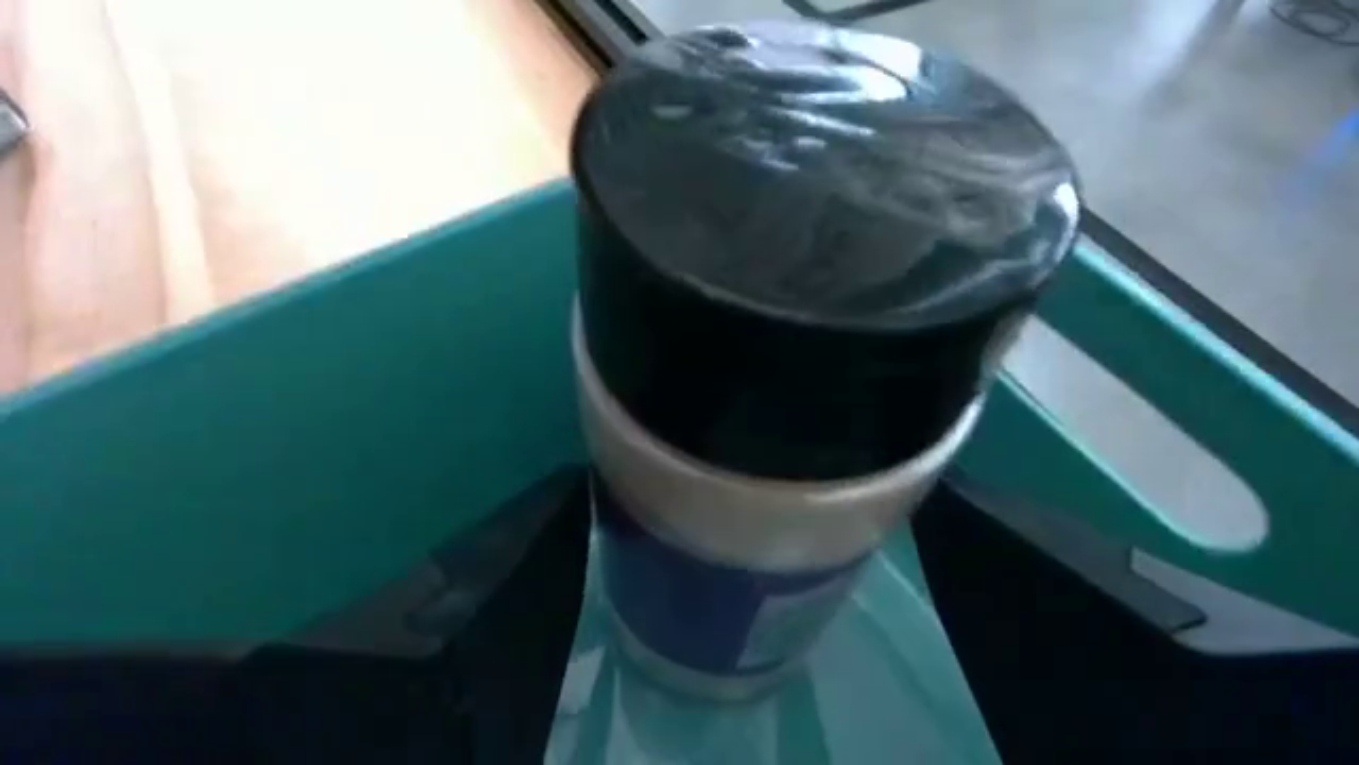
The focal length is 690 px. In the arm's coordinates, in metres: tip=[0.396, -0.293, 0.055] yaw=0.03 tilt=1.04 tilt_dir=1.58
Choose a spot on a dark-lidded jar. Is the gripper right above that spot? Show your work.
Dark-lidded jar: at (797, 319)
Going straight down, the gripper lands at: (742, 500)
Offset right in the image ≈ -0.004 m
Offset up in the image ≈ -0.017 m (as if seen from straight overhead; perspective puts the point's pixel above the landing spot)
Image right, in the arm's axes = (cos(yaw), sin(yaw)) = (cos(0.03), sin(0.03)) = (1.000, 0.030)
Image up, in the arm's axes = (-sin(yaw), cos(yaw)) = (-0.030, 1.000)
Move = offset right × image right + offset up × image up = -0.004 × (1.000, 0.030) + (-0.017) × (-0.030, 1.000) = (-0.003, -0.017) m
New position = tip + move = (0.396, -0.293) + (-0.003, -0.017) = (0.393, -0.310) m
Length of the move = √((-0.003)² + (-0.017)²) = 0.017 m
Lined up (within 0.02 m)? 0.017 < 0.02, so yes
